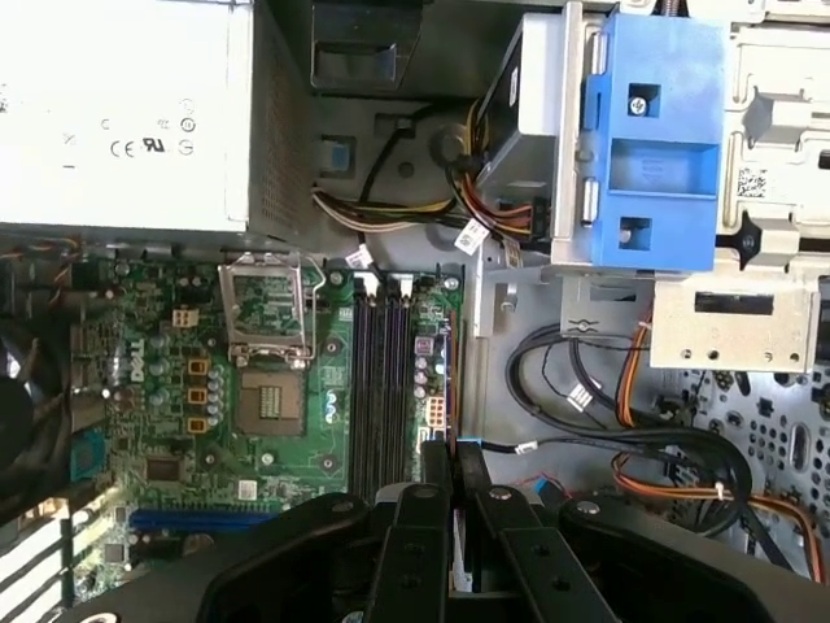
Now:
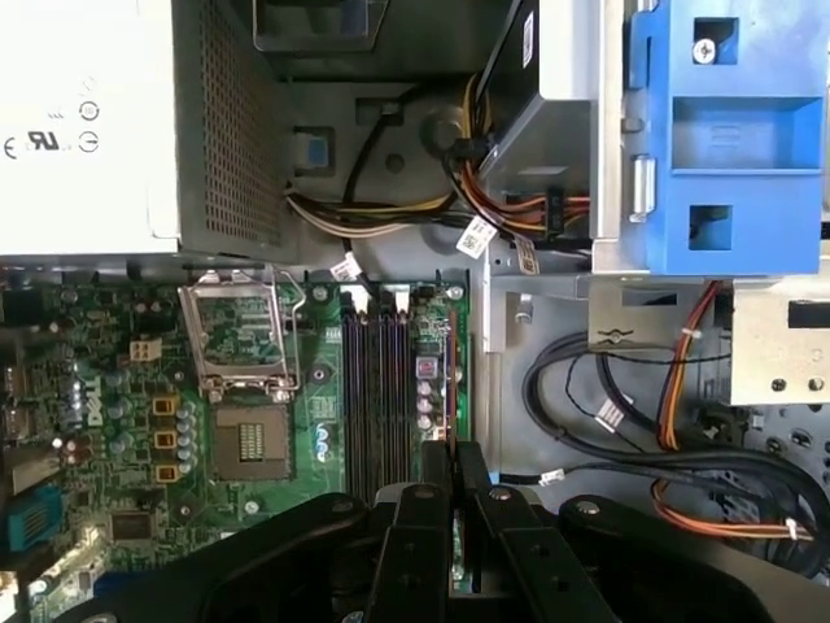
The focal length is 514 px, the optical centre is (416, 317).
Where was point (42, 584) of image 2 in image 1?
[84, 515]
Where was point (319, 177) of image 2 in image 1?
[341, 178]
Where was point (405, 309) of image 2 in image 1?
[408, 295]
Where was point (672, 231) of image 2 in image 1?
[607, 234]
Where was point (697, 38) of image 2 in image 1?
[631, 96]
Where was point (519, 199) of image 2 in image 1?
[511, 206]
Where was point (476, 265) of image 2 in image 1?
[471, 261]
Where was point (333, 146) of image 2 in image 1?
[354, 153]
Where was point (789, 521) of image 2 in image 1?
[717, 484]
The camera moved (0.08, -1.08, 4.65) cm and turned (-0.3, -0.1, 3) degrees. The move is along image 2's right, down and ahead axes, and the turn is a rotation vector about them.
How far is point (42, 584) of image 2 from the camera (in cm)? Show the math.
In image 1: (84, 515)
Lens distortion: small
Without the rotation = (84, 515) rotated by (0.3, 0.1, -3) degrees = (97, 529)
Disparity in x = 97 - 42 = 55 px
Pixels from centre = 97 - 416 = -319 px
Depth = (focal length * move right - pixels from centre * move ahead) / disparity = (514 * 0.08 - (-319) * 4.65) / 55 = (41.12 - (-1483.35)) / 55 = 1524.47 / 55 = 27.7 cm
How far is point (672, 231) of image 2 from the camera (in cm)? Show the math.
In image 1: (607, 234)
Lens distortion: small
Without the rotation = (607, 234) rotated by (0.3, 0.1, -3) degrees = (604, 221)
Disparity in x = 604 - 672 = -68 px
Pixels from centre = 604 - 416 = 188 px
Depth = (focal length * move right - pixels from centre * move ahead) / disparity = (514 * 0.08 - 188 * 4.65) / (-68) = (41.12 - 874.2) / (-68) = -833.08 / (-68) = 12.3 cm
